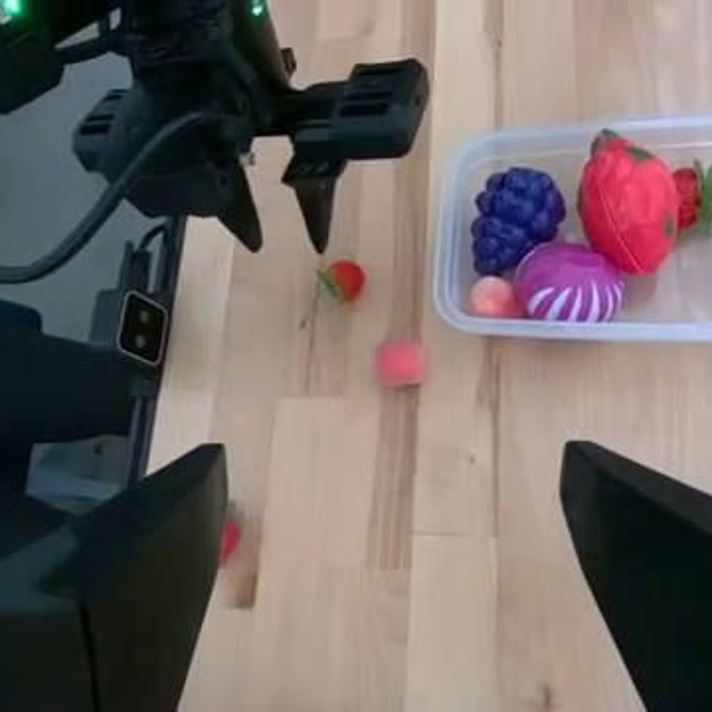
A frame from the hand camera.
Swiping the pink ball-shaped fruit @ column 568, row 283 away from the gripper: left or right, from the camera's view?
Right.
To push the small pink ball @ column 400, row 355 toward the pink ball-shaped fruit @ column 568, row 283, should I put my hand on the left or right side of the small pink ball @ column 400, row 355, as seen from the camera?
Left.
